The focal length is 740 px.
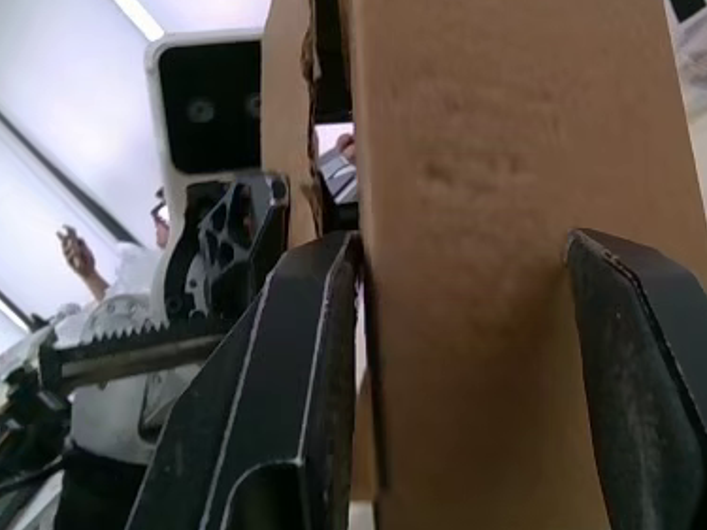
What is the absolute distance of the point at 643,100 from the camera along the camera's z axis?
116 mm

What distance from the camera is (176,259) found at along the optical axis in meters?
0.210

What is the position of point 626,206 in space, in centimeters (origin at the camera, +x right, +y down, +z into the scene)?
(4.3, -0.9, 11.2)

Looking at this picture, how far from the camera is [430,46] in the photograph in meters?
0.100

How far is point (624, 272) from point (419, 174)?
0.031 m

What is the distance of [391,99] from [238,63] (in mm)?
130

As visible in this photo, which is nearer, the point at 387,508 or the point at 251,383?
the point at 251,383

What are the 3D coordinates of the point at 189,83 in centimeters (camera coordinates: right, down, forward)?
(-4.7, -5.2, 21.3)

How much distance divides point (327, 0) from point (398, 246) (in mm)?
42

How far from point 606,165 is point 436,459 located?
52 mm

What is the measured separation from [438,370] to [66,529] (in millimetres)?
266

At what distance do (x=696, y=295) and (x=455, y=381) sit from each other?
35mm

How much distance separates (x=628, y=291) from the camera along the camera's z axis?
0.073 metres

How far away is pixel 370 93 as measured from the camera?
9.5cm

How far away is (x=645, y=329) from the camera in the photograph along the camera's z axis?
6.8 cm

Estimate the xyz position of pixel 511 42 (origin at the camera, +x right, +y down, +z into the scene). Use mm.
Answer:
(23, -33, 105)

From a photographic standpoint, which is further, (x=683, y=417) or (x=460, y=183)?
(x=460, y=183)

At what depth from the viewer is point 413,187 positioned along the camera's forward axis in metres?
0.096

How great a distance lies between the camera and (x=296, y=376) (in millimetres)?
66

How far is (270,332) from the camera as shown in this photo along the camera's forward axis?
0.071 m

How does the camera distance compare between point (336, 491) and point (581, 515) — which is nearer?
point (336, 491)
